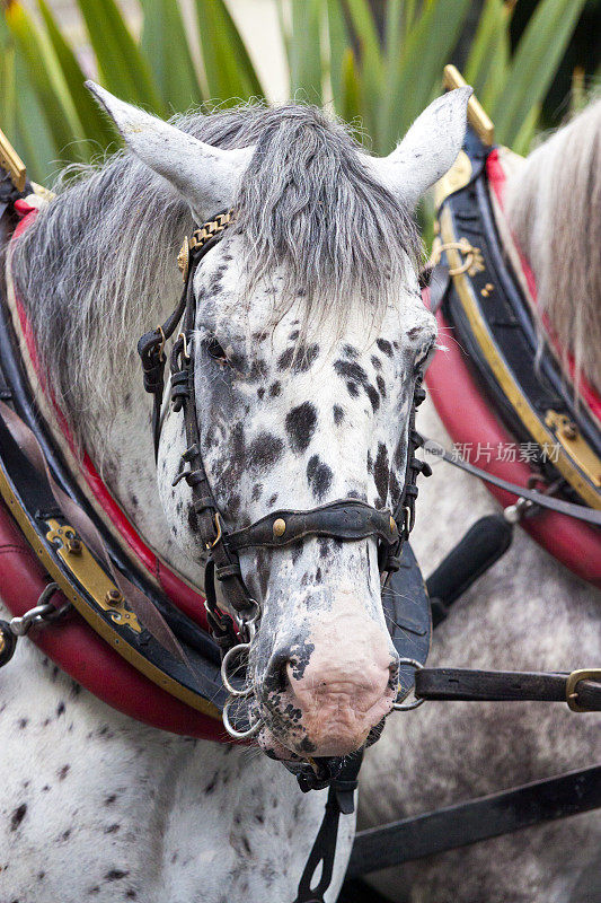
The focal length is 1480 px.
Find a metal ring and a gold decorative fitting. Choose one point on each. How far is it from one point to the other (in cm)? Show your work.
Metal ring: pixel (416, 701), depth: about 161.7 cm
Gold decorative fitting: pixel (90, 575), depth: about 155.9 cm
Gap across the image: about 37.6 cm
Depth gap = 161.7 - 155.9 = 5.8 cm
Straight-line distance = sqrt(gap across the image^2 + depth gap^2) = sqrt(37.6^2 + 5.8^2) = 38.0 cm
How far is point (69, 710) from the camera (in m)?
1.573
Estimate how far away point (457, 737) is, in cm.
200.1
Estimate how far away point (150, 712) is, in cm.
156.4
